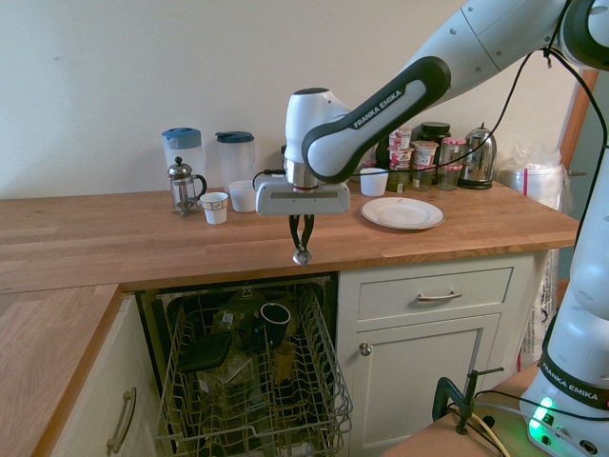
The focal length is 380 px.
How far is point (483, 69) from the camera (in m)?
0.537
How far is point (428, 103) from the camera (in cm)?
55.2
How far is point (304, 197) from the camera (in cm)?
80.6
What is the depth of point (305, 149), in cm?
62.9
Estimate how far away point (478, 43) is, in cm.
53.9
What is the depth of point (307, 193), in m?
0.805
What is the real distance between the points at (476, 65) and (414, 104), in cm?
9.6
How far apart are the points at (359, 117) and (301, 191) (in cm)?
25.5
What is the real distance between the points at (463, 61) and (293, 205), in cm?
41.4
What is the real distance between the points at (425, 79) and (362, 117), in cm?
10.2
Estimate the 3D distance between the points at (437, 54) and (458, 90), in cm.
6.2
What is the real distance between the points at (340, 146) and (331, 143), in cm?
1.4
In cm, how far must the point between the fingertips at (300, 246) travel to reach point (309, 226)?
6.3
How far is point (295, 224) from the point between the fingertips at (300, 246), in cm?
6.8
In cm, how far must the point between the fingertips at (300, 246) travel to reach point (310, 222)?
7.3
